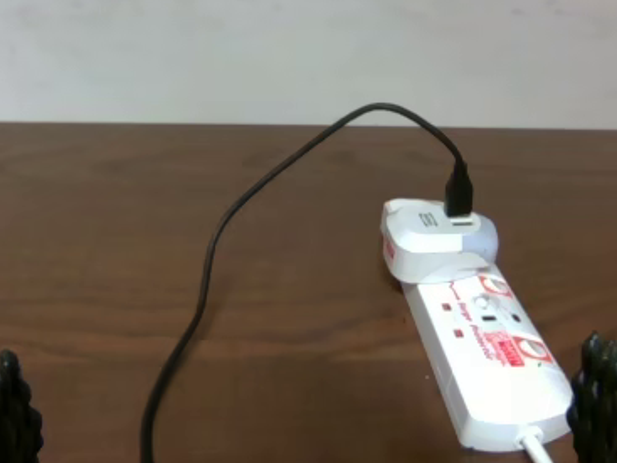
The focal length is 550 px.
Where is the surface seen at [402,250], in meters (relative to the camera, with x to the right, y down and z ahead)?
(0.058, 0.011, 0.338)

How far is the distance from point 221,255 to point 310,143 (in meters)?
0.183

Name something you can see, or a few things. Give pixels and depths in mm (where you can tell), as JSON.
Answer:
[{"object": "socket", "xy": [488, 351], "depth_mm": 303}, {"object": "cable", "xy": [209, 261]}]

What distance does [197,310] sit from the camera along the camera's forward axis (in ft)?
1.152

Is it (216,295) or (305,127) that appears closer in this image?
(216,295)

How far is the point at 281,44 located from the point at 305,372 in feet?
1.230

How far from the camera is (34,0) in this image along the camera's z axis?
52.3 centimetres

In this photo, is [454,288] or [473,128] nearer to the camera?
[454,288]

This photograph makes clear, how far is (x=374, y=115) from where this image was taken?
2.036ft

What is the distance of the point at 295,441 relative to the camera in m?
0.279

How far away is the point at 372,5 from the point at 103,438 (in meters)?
0.467

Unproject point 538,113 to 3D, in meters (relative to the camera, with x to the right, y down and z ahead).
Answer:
(0.266, -0.136, 0.633)

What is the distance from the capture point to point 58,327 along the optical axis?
1.101ft

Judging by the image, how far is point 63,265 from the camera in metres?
0.386

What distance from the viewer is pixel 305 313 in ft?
1.174

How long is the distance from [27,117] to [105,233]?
0.846 ft

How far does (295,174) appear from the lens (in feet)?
1.699

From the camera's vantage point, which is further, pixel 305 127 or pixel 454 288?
pixel 305 127
